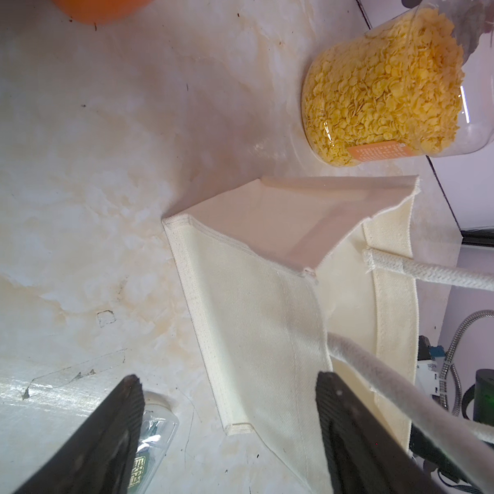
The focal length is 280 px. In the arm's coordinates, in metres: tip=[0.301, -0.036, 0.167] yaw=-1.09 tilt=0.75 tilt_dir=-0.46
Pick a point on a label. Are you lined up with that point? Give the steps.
Label: pixel (386, 150)
Where the gripper would land if lowered vertically: (109, 297)
Error right in the image ≈ 0.262 m
Error up in the image ≈ 0.127 m
Image right, in the arm's axes = (cos(yaw), sin(yaw)) = (cos(-1.09), sin(-1.09)) = (0.462, -0.887)
Image up, in the arm's axes = (-sin(yaw), cos(yaw)) = (0.887, 0.462)
Move = error right * image right + error up * image up = 0.262 * (0.462, -0.887) + 0.127 * (0.887, 0.462) = (0.234, -0.174) m
Target = tip + move = (0.301, -0.036) + (0.234, -0.174) = (0.535, -0.210) m
Length of the move = sqrt(0.234^2 + (-0.174)^2) = 0.292 m
Lined up (within 0.02 m)? 0.292 >= 0.02, so no
